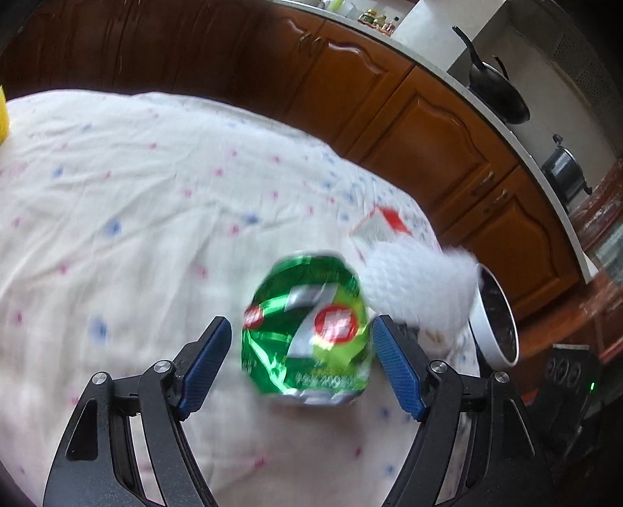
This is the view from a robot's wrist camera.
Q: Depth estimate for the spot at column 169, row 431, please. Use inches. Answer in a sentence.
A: The spot at column 169, row 431 sits about 1.8 in away.
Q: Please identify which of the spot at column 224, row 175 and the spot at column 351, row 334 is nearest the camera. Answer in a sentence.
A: It looks like the spot at column 351, row 334 is nearer.
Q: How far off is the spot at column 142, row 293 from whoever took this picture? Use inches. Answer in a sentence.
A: That's 4.8 in.
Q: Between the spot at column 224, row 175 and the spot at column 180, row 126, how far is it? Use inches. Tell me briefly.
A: Best guess: 3.8 in.
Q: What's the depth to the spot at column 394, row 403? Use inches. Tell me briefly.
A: Looks like 6.3 in.
